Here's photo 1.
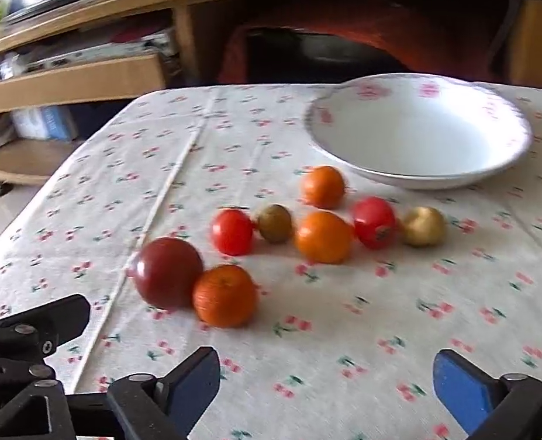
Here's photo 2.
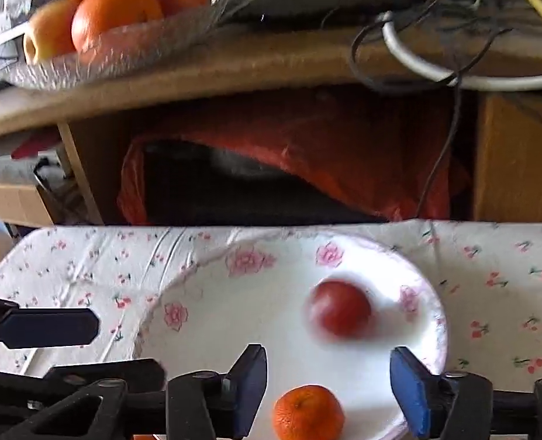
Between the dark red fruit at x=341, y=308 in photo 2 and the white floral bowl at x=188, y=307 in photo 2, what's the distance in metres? 0.103 metres
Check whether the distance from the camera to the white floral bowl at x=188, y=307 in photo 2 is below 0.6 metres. Yes
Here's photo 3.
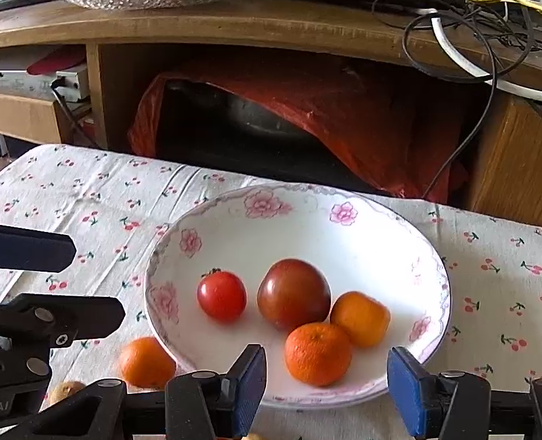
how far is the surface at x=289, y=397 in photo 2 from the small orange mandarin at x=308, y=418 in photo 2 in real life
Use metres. 0.015 metres
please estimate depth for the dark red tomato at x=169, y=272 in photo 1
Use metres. 0.228 metres
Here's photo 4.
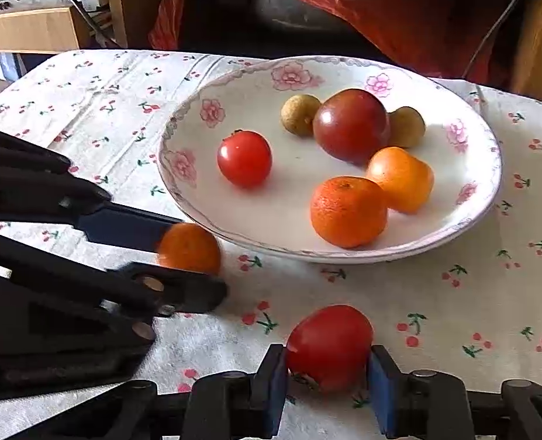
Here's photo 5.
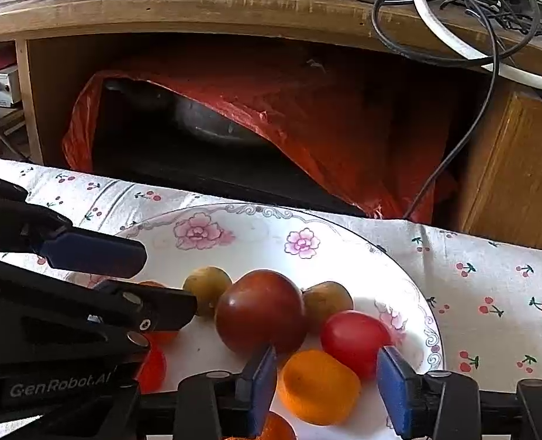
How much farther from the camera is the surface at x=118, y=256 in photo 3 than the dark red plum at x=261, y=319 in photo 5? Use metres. 0.120 metres
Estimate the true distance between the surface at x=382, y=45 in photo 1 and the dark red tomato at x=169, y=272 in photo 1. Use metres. 0.373 metres
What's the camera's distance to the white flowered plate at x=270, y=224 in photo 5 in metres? 0.245 metres
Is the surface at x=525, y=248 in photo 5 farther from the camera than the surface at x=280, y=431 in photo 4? Yes
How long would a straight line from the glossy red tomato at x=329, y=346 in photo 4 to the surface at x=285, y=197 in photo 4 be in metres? 0.109 metres
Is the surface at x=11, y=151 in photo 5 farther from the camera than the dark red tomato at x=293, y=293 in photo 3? Yes
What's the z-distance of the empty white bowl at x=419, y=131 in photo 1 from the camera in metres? 0.352 metres
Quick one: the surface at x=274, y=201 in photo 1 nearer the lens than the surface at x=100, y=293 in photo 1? No
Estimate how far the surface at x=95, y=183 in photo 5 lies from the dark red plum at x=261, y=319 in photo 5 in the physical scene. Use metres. 0.193 metres
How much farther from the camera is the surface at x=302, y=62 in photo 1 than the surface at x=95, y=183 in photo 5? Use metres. 0.256 metres
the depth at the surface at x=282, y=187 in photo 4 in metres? 0.230 metres
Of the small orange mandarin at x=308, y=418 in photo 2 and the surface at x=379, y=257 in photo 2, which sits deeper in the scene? The surface at x=379, y=257 in photo 2
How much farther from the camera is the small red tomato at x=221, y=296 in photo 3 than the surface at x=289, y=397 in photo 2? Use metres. 0.045 metres
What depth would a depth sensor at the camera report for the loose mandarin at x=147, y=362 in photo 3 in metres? 0.208 metres
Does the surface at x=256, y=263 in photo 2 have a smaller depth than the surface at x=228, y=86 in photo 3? Yes
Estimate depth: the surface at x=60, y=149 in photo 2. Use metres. 0.446 metres
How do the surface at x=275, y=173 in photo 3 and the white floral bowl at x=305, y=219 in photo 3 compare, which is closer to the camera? The white floral bowl at x=305, y=219 in photo 3
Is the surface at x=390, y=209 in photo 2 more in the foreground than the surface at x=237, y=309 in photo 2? No
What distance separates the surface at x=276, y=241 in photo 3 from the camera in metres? 0.304 metres
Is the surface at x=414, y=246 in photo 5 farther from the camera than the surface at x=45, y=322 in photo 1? Yes
